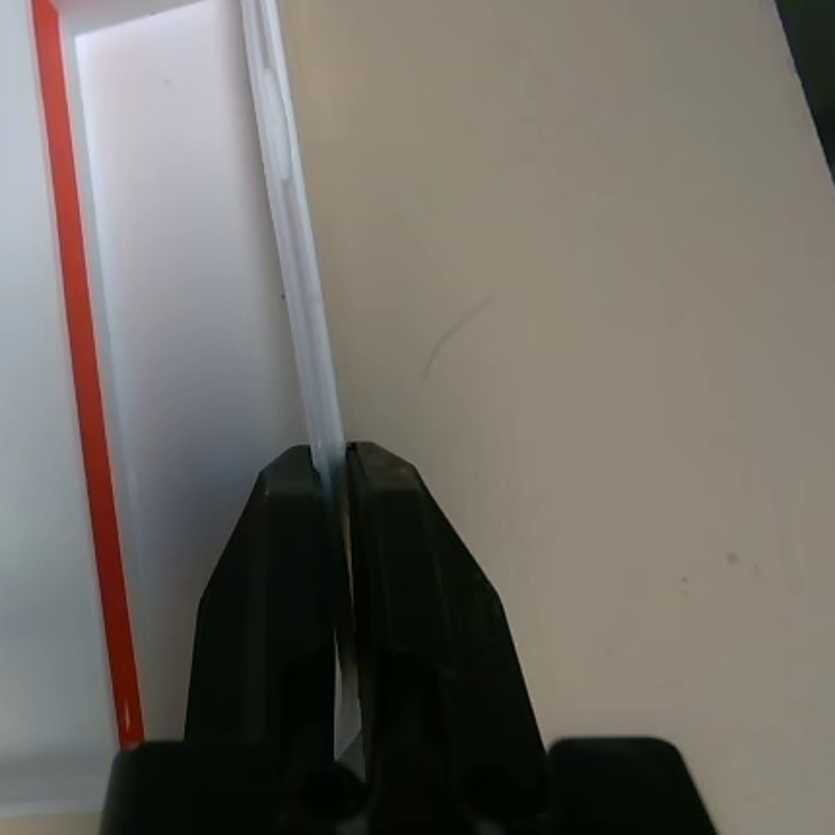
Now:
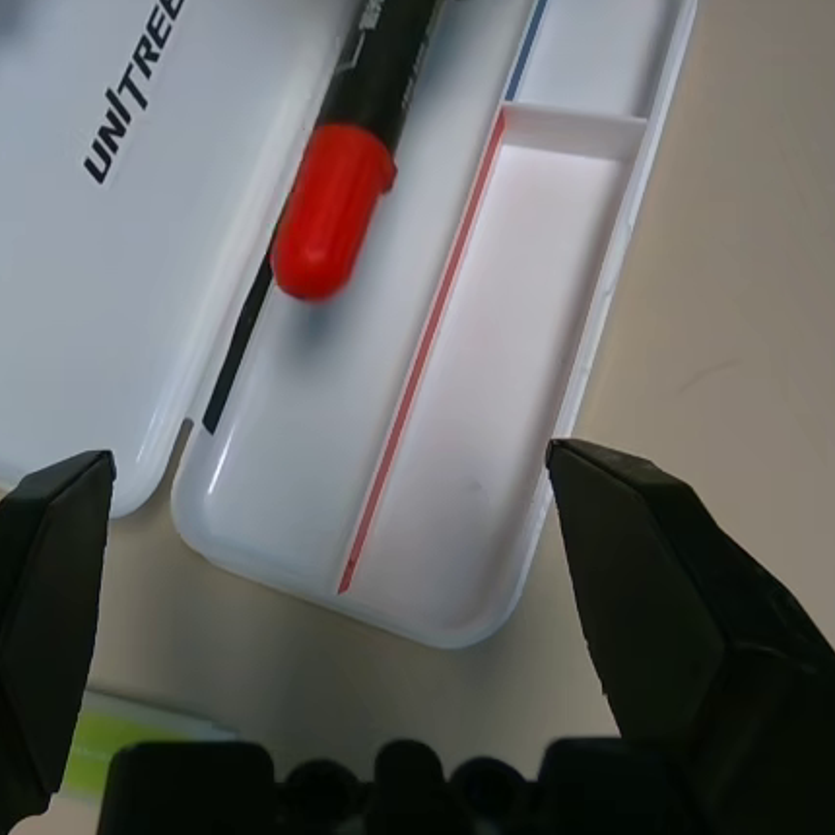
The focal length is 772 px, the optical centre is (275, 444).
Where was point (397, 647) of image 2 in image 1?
hidden
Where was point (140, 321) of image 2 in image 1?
out of view
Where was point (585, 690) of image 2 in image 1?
hidden
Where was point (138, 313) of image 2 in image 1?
out of view
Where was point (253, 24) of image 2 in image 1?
out of view
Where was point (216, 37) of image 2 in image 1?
out of view
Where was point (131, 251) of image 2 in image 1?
out of view
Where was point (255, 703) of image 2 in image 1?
out of view
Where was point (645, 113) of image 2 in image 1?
out of view
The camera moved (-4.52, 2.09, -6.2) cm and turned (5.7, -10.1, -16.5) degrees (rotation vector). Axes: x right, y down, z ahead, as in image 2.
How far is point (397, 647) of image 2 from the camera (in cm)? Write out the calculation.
In image 1: hidden, so can't triangulate
Depth by eye ≈ 18.0 cm
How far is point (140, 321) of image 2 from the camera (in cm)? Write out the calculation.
In image 1: out of view, so can't triangulate
Depth by eye ≈ 18.6 cm
